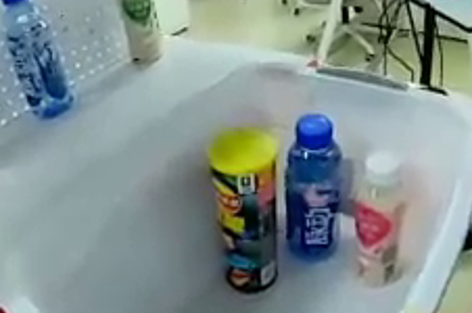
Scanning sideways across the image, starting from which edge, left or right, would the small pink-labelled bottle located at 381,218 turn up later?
left

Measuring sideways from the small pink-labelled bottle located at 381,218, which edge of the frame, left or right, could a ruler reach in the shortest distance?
right

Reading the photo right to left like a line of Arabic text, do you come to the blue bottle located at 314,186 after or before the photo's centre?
before

